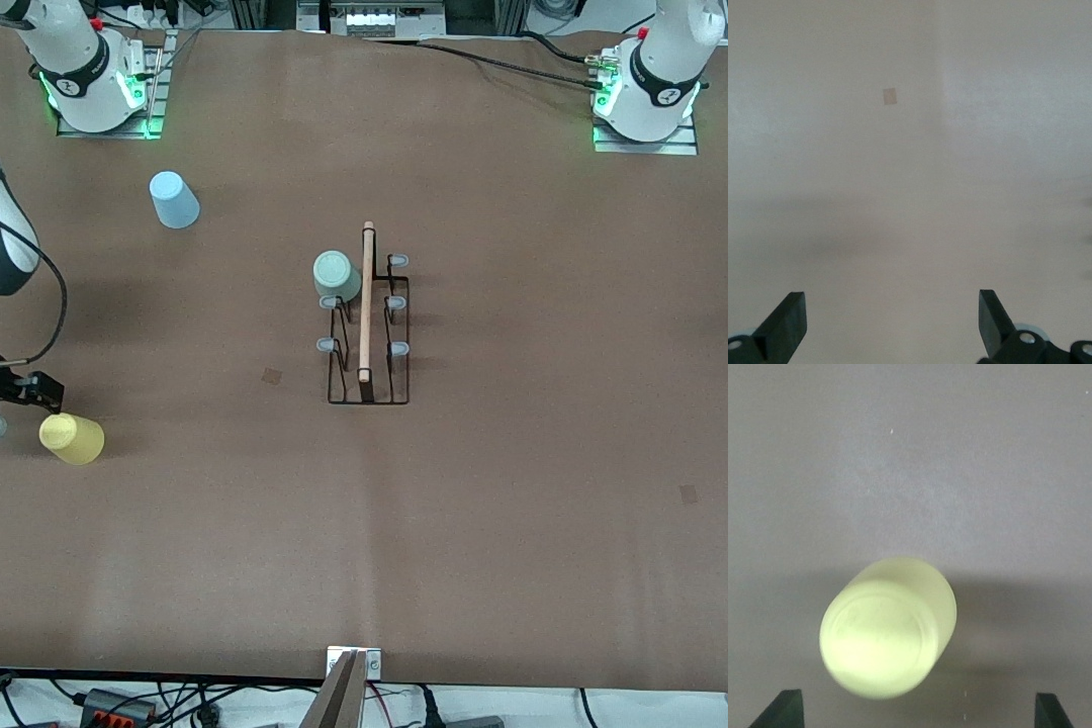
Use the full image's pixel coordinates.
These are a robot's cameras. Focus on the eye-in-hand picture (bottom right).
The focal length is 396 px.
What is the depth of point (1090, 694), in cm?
26.5
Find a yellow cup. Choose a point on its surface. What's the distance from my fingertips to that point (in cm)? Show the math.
Where the fingertips would meet: at (923, 702), depth: about 16.4 cm
Yellow cup: at (888, 626), depth: about 18.3 cm
Ahead = object depth - fingertip depth = 18.3 - 16.4 = 1.9 cm
Right of the fingertips: about -1.7 cm
Down from the fingertips: about -2.9 cm
Distance = sqrt(ahead^2 + right^2 + down^2) = sqrt(1.9^2 + (-1.7)^2 + (-2.9)^2) = 3.9 cm
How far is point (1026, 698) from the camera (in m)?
0.266
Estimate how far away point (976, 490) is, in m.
0.264
